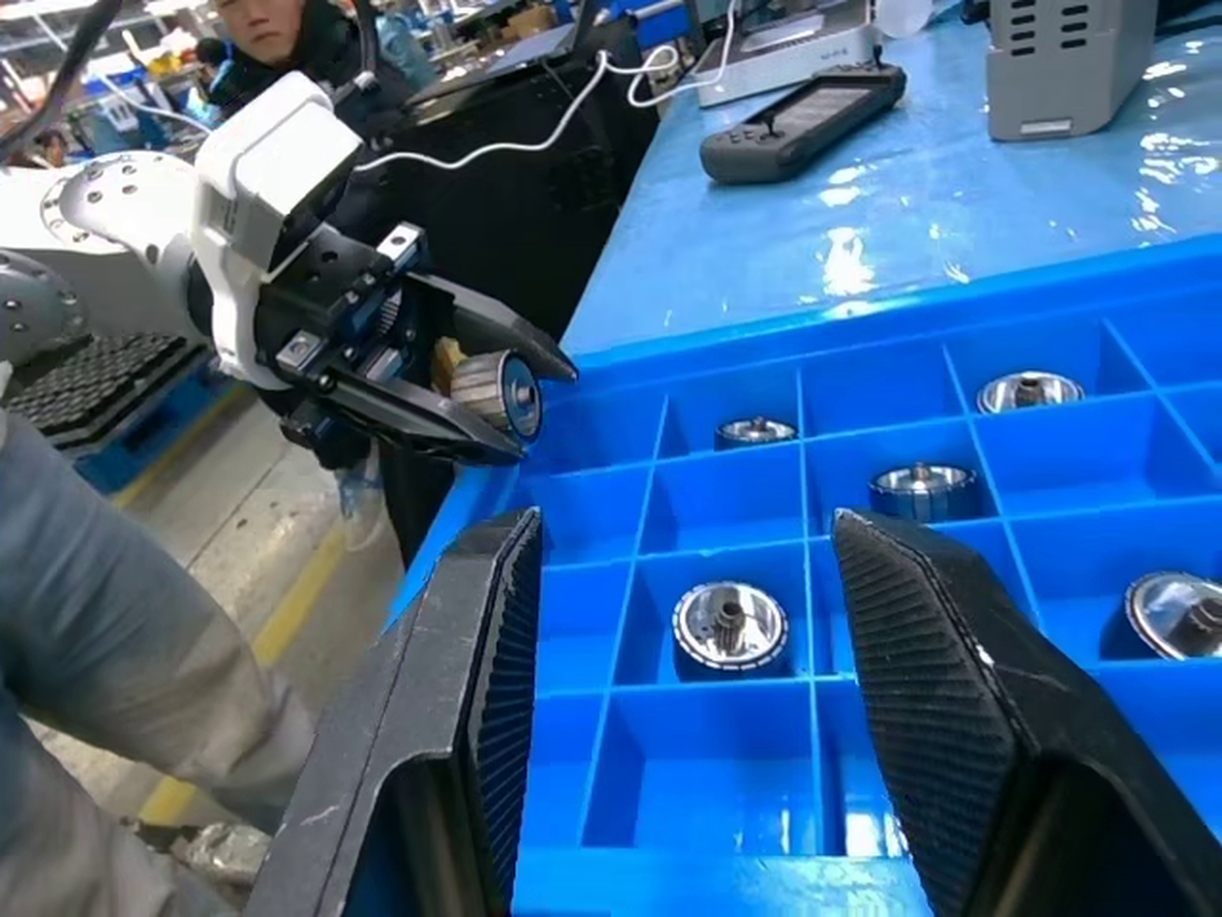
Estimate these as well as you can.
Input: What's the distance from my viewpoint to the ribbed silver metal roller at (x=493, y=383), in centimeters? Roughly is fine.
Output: 25 cm
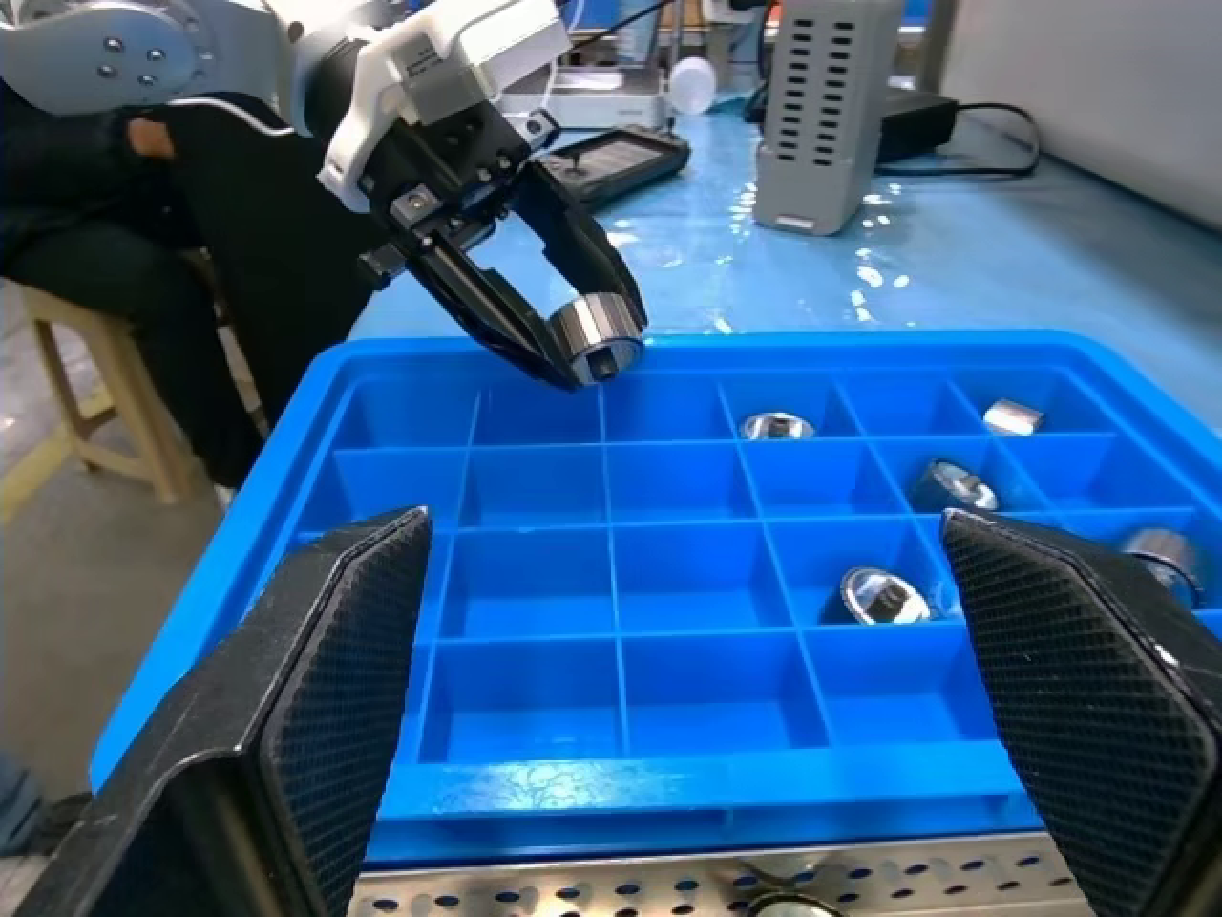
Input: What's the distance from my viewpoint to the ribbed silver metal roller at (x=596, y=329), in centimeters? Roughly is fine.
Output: 27 cm
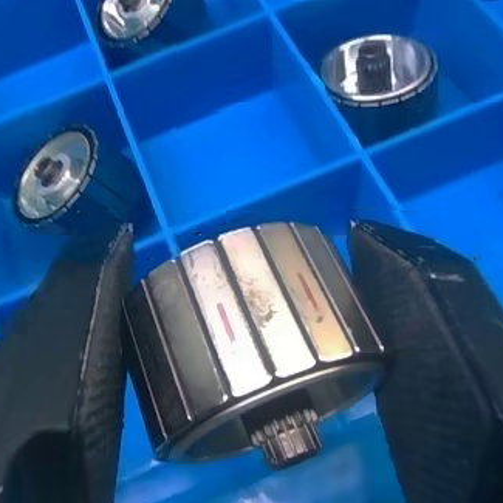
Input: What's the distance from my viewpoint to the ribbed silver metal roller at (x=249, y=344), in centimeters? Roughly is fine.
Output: 8 cm
